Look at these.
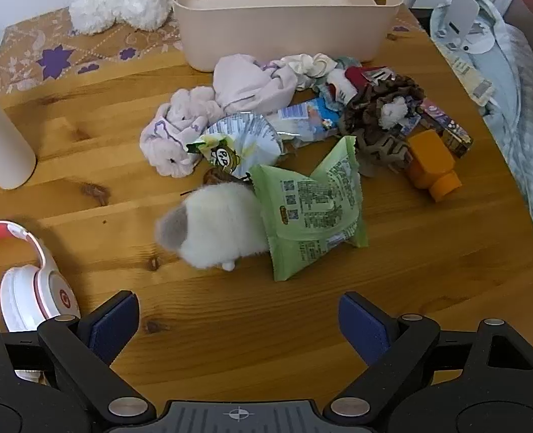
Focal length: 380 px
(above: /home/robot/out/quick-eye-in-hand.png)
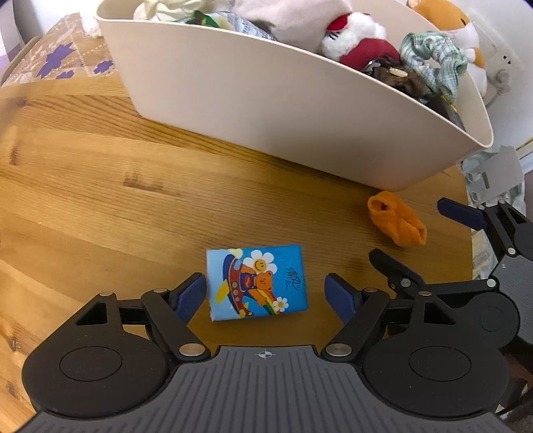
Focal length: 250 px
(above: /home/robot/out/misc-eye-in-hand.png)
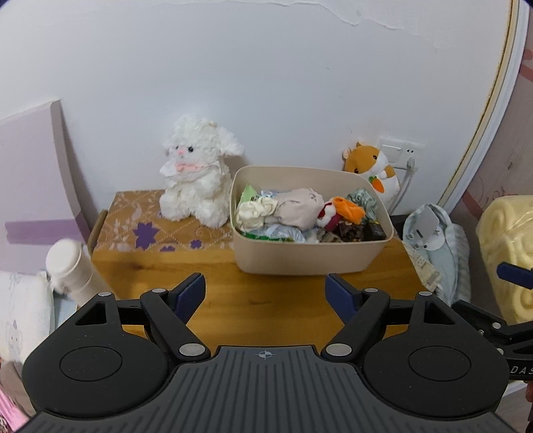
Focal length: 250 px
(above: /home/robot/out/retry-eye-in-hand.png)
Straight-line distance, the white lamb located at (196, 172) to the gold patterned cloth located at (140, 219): 16.8 cm.
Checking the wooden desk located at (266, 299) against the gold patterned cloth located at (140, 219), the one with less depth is the wooden desk.
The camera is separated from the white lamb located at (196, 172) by 45.6 cm.
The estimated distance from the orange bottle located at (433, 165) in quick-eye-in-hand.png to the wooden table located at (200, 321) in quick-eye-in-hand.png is 26.4 cm.
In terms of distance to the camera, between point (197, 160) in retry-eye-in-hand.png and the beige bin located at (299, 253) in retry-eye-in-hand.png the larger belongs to point (197, 160) in retry-eye-in-hand.png.
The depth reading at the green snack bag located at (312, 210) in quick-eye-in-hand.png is 29.3 cm.
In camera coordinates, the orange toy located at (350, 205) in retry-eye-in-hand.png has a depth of 43.4 cm.
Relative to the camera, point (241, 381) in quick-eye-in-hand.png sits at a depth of 29.2 cm.
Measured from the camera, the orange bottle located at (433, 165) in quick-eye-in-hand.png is 34.5 cm away.
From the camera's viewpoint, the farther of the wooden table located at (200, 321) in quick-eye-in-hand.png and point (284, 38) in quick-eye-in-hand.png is point (284, 38) in quick-eye-in-hand.png.
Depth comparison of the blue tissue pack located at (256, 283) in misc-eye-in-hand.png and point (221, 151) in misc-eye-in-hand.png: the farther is point (221, 151) in misc-eye-in-hand.png.
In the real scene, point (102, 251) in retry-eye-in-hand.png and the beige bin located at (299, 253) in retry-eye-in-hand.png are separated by 37.4 cm, point to point.
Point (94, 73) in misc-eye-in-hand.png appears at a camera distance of 18.9 cm.
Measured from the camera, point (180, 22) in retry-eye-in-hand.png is 31.0 cm away.
